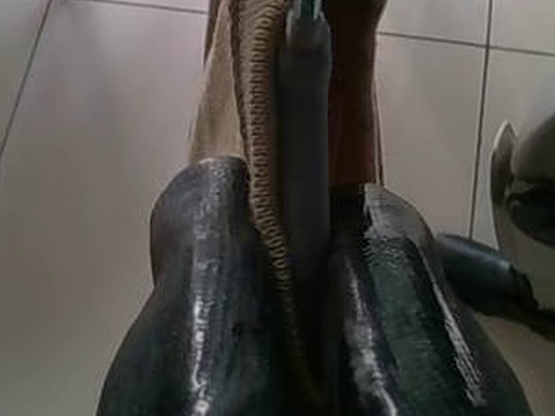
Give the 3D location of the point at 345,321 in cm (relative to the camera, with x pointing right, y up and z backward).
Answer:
(0.6, -1.0, -7.0)

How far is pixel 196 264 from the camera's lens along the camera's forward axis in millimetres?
72

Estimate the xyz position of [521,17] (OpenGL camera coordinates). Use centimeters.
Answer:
(29.5, 23.2, -90.0)

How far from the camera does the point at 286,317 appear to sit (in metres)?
0.077

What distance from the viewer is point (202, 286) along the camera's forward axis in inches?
2.74

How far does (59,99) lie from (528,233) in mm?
616

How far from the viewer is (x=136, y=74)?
2.948ft

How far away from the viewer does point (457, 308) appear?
0.237 feet

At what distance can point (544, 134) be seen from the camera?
1.322 feet

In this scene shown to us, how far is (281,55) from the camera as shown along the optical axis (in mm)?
78

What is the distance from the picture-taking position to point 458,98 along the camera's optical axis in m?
0.873

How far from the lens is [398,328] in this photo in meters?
0.068

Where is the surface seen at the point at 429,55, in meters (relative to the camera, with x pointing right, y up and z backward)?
(0.182, 0.184, -0.891)

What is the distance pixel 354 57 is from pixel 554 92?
0.334 meters
